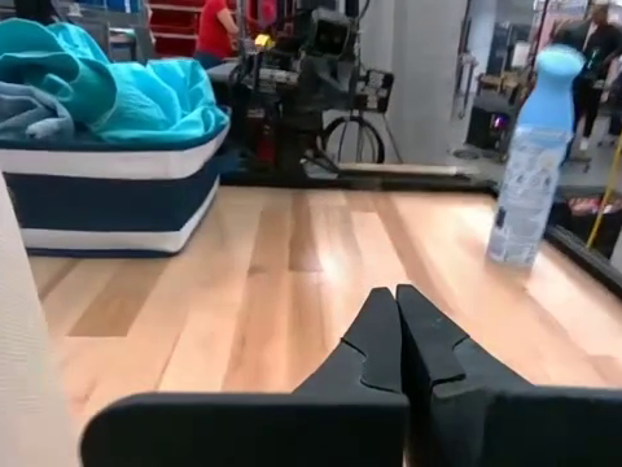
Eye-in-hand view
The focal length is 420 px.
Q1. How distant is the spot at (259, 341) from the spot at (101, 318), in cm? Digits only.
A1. 14.7

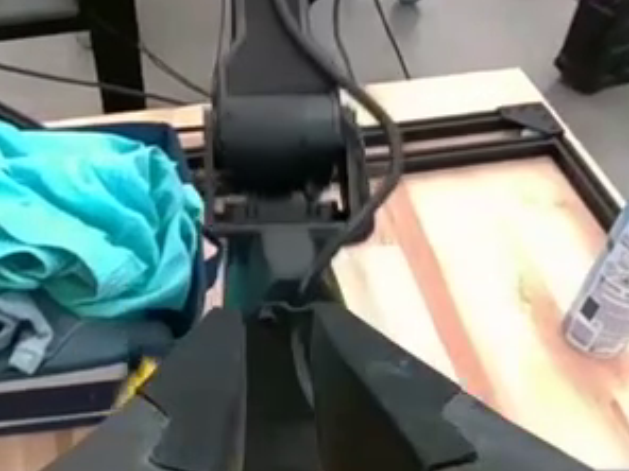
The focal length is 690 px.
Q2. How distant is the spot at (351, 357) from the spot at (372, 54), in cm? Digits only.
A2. 258.2

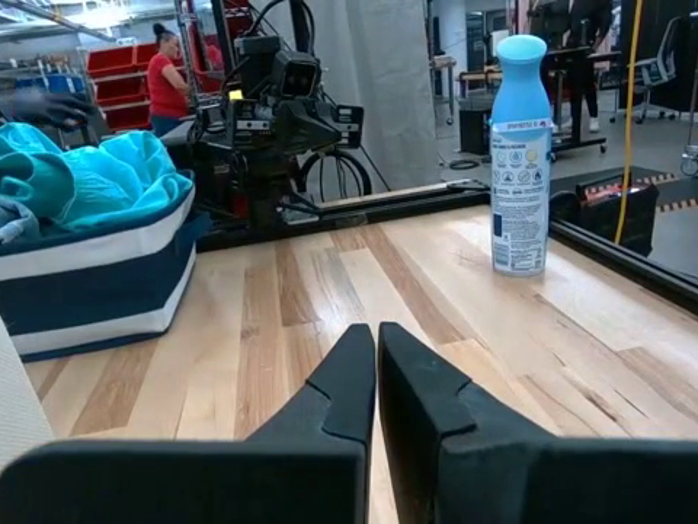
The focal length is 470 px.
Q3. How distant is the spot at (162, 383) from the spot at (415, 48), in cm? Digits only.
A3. 230.9

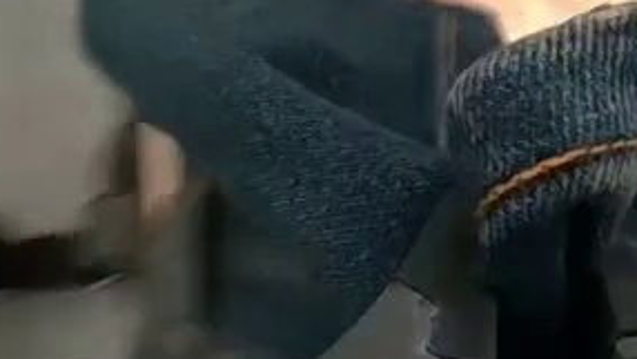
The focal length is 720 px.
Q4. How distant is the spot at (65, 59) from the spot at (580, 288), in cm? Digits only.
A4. 160.6

